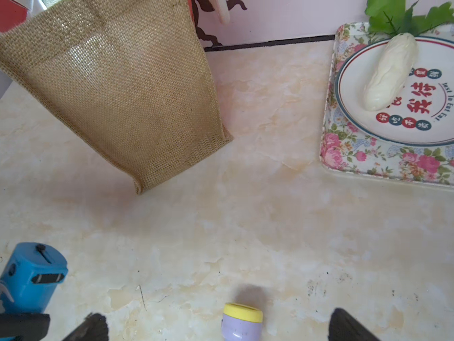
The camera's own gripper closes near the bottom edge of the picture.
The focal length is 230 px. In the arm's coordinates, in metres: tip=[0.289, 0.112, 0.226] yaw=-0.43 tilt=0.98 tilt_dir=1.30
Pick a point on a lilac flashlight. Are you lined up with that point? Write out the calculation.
Lilac flashlight: at (242, 318)
Spot straight below the gripper: (255, 327)
Offset right in the picture ~ -0.014 m
Offset up in the picture ~ 0.008 m
Picture right, in the arm's axes = (cos(yaw), sin(yaw)) = (cos(-0.43), sin(-0.43)) = (0.909, -0.417)
Picture up, in the arm's axes = (-sin(yaw), cos(yaw)) = (0.417, 0.909)
Move = offset right * picture right + offset up * picture up = -0.014 * (0.909, -0.417) + 0.008 * (0.417, 0.909) = (-0.009, 0.013) m
Goal = tip + move = (0.289, 0.112) + (-0.009, 0.013) = (0.280, 0.125) m
Length of the move = sqrt((-0.009)**2 + 0.013**2) = 0.016 m
Lined up (within 0.02 m)? 0.016 < 0.02, so yes
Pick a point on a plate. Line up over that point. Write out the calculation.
Plate: at (448, 103)
Spot straight below the gripper: (255, 327)
Offset right in the picture ~ 0.293 m
Offset up in the picture ~ 0.264 m
Picture right, in the arm's axes = (cos(yaw), sin(yaw)) = (cos(-0.43), sin(-0.43)) = (0.909, -0.417)
Picture up, in the arm's axes = (-sin(yaw), cos(yaw)) = (0.417, 0.909)
Move = offset right * picture right + offset up * picture up = 0.293 * (0.909, -0.417) + 0.264 * (0.417, 0.909) = (0.376, 0.118) m
Goal = tip + move = (0.289, 0.112) + (0.376, 0.118) = (0.665, 0.230) m
Length of the move = sqrt(0.376**2 + 0.118**2) = 0.394 m
Lined up before the move (within 0.02 m)? 0.394 >= 0.02, so no
